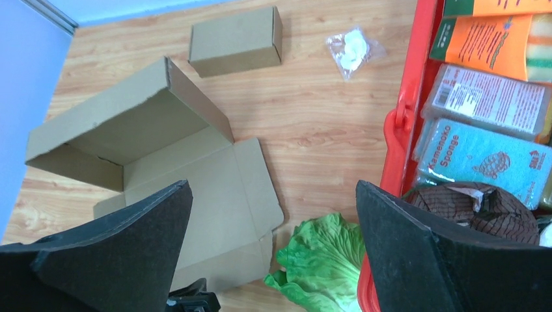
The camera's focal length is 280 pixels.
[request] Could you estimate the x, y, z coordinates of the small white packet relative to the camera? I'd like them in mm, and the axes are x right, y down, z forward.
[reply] (140, -180, 482)
